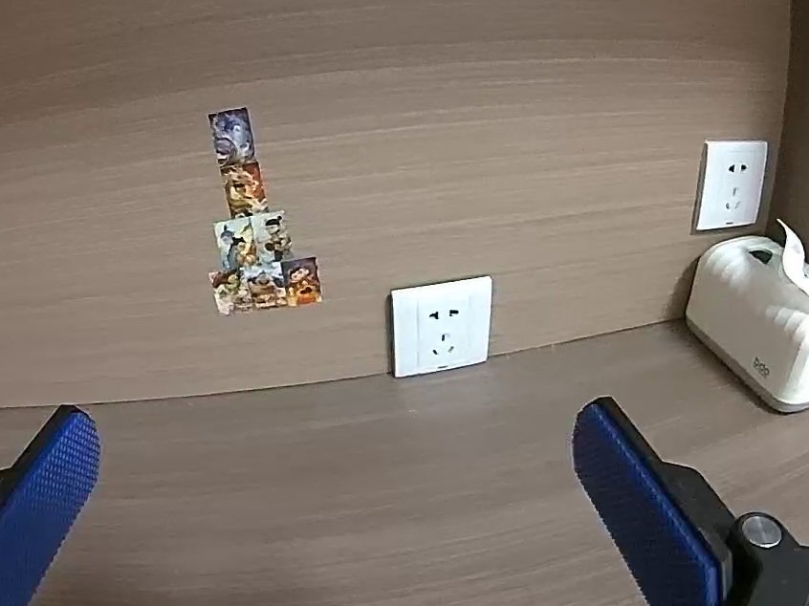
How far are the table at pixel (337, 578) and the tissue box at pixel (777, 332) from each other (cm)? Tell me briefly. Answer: Estimated: 38.1 centimeters.
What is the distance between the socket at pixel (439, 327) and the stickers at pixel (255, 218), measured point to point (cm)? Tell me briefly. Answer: approx 17.4 centimeters
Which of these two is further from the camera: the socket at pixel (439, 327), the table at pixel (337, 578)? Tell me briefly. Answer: The socket, by depth.
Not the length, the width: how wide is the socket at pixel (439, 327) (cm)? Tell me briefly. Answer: 8.8 centimeters or so.
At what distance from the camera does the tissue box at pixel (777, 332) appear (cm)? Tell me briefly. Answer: 36.8 centimeters from the camera.
